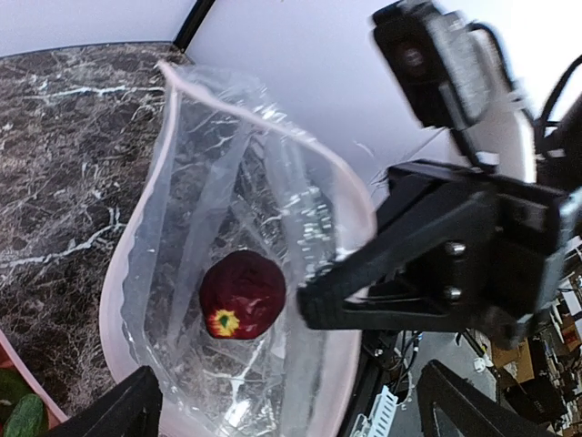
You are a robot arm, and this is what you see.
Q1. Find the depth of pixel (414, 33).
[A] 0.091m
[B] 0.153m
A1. A

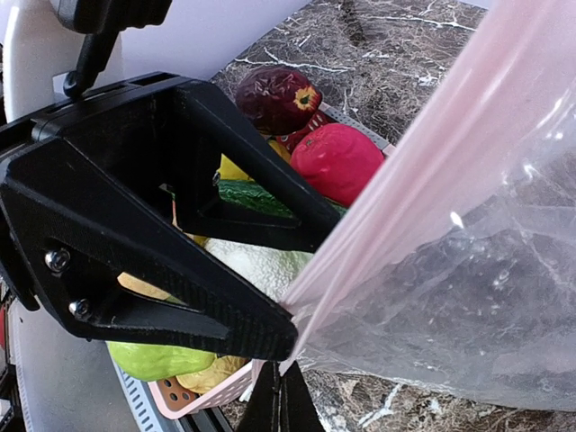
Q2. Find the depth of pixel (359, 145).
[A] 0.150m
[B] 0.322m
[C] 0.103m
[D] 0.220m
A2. D

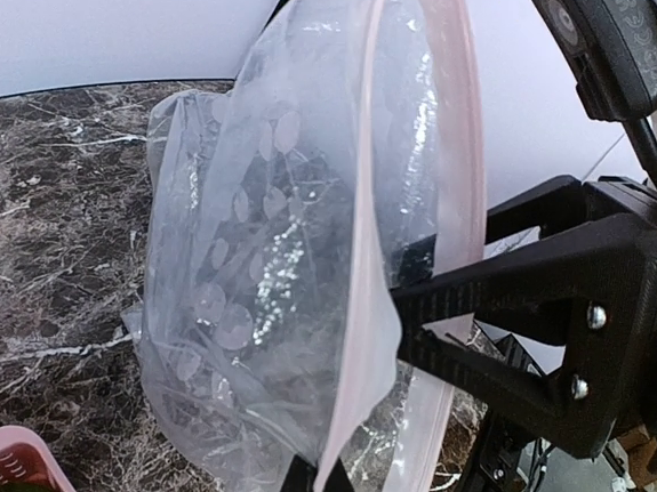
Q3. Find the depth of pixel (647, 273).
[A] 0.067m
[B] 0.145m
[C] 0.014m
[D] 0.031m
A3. A

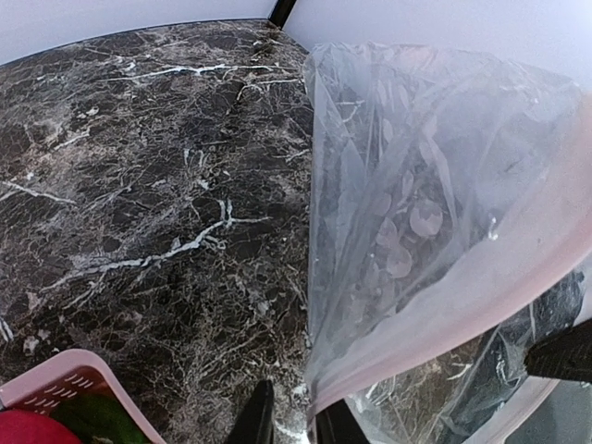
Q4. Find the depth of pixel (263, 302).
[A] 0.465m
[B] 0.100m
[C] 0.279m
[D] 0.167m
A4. C

